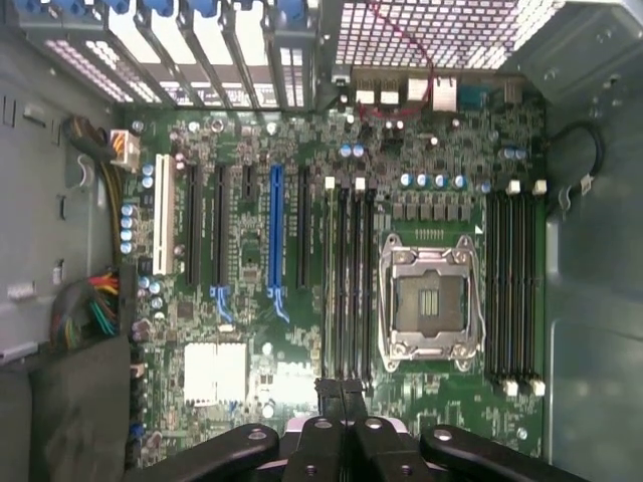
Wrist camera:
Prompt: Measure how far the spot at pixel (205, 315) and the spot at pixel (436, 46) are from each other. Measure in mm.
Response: 243 millimeters.

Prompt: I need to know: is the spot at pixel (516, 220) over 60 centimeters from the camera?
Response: No.

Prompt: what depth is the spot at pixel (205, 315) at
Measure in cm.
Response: 29.8 centimeters.

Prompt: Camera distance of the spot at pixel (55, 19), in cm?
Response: 19.0 centimeters.

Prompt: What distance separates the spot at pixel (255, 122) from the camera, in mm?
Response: 303 millimeters.

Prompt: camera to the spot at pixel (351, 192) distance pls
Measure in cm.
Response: 29.9 centimeters.

